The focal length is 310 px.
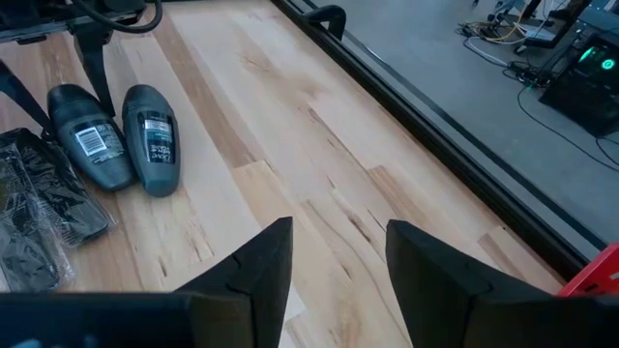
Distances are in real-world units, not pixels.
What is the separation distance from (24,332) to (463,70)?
9.376 feet

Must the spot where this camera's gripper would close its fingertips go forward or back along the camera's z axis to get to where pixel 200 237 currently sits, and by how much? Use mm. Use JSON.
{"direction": "forward", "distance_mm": 148}

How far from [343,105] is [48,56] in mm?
360

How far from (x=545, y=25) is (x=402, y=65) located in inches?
65.20

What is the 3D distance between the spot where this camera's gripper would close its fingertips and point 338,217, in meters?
0.186

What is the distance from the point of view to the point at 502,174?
1.717 m

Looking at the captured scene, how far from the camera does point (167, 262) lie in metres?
0.239

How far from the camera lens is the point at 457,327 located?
2.50 inches

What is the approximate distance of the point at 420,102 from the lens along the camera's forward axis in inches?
80.53

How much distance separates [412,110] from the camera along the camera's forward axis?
1.307ft

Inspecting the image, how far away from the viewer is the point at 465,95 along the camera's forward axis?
2.209 m

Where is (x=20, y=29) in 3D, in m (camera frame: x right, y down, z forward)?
(-0.225, -0.114, 0.244)

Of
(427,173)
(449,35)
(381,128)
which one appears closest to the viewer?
(427,173)

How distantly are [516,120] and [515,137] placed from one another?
0.718ft

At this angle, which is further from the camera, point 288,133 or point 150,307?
point 288,133

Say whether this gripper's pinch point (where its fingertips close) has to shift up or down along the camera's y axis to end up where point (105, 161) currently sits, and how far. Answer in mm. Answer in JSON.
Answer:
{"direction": "up", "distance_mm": 29}

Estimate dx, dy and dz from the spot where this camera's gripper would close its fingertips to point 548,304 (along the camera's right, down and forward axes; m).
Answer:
(0.022, -0.001, -0.067)

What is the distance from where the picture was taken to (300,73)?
1.440ft

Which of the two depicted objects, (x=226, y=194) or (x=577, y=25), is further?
(x=577, y=25)

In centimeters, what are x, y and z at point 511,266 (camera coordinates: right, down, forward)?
(18.8, 8.5, 29.0)

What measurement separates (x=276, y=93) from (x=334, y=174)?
14.4cm

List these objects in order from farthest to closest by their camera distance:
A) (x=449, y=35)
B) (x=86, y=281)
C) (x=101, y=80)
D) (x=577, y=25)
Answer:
1. (x=449, y=35)
2. (x=577, y=25)
3. (x=101, y=80)
4. (x=86, y=281)

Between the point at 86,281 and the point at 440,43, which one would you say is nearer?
the point at 86,281

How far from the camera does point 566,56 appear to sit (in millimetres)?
2284

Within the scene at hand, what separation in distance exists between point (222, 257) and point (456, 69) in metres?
2.681

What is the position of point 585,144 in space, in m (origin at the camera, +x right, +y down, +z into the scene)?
(1.822, -0.201, 2.051)

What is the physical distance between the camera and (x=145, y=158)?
0.868 feet
